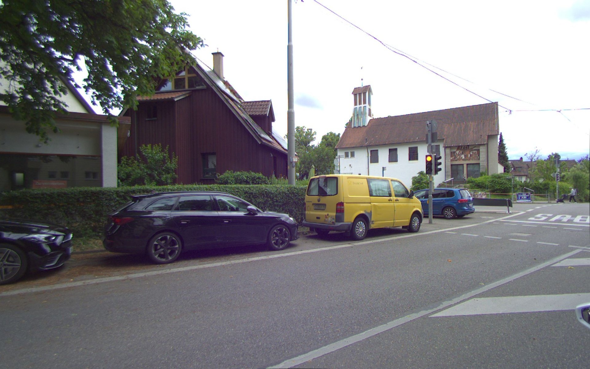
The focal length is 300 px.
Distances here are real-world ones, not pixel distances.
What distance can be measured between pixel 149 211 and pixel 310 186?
5.19 metres

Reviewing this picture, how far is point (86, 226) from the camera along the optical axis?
25.6 ft

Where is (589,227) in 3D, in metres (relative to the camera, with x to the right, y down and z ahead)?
(10.87, 1.45, 11.25)

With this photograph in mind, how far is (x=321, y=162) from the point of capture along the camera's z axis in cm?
2103

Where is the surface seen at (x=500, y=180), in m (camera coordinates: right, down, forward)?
(22.69, -0.66, 33.84)

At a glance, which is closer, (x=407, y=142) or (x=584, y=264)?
(x=584, y=264)

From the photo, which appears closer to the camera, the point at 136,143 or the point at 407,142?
the point at 136,143

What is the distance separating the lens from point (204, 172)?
1710cm

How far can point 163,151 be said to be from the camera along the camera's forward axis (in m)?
14.0

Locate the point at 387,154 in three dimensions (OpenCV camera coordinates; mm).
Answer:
(15476, -5254, 51607)

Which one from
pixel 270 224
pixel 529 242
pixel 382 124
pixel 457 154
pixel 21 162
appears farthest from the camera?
pixel 382 124

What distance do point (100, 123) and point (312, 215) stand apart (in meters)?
9.20

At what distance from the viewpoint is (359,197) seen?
9252 millimetres

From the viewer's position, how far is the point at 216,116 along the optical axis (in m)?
16.4

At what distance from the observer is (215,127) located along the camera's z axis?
645 inches

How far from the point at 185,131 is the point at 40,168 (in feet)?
23.3

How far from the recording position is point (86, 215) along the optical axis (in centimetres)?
793

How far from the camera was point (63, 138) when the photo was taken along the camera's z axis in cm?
1171

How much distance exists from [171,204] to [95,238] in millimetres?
2888

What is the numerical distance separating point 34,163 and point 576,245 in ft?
70.7

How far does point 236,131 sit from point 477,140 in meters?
39.1

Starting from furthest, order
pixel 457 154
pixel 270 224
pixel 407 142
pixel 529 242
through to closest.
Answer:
1. pixel 407 142
2. pixel 457 154
3. pixel 529 242
4. pixel 270 224
